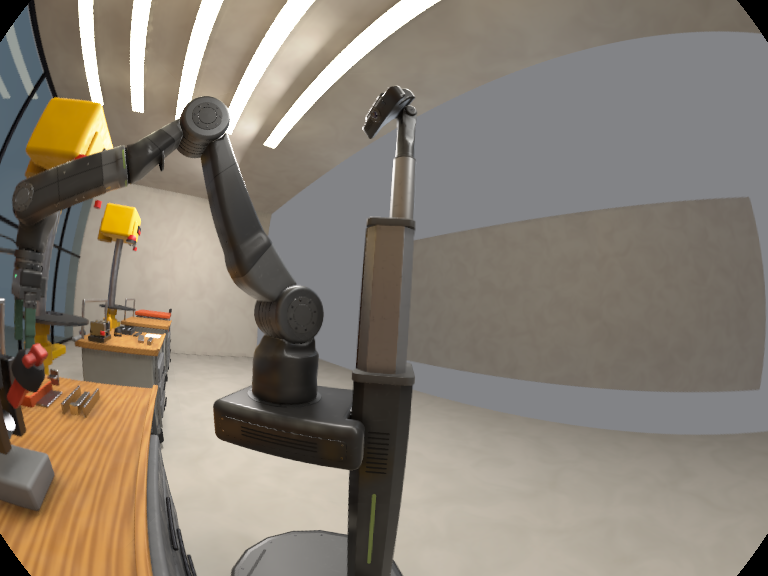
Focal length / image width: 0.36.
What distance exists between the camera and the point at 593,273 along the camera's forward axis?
3870 millimetres

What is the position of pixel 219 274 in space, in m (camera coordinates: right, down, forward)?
(-3.316, -0.272, 4.854)

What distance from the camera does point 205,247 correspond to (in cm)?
465.2

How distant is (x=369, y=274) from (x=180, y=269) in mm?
5462

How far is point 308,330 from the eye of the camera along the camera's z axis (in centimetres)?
53.3

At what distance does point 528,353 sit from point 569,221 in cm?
264.6

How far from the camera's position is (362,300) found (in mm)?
508

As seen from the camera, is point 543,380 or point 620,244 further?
point 543,380

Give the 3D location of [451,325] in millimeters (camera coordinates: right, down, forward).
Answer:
(1539, 855, 6096)

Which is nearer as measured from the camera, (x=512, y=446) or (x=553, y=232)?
(x=512, y=446)

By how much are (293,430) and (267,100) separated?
297.8 centimetres

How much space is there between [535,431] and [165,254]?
6.37 m

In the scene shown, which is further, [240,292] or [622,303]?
[240,292]

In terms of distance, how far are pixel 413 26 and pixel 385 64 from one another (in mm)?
471

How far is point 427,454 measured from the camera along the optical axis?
190.7cm

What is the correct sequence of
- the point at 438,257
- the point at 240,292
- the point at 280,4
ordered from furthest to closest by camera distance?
the point at 438,257, the point at 240,292, the point at 280,4

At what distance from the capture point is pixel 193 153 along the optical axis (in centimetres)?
40.0

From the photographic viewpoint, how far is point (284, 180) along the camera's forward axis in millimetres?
4041

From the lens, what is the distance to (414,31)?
1397mm

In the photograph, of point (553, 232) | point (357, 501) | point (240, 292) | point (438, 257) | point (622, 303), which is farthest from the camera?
point (438, 257)

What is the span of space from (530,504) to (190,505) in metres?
1.90

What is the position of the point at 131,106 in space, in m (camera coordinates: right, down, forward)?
(-2.904, -2.088, 1.678)

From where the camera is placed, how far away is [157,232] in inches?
155.55
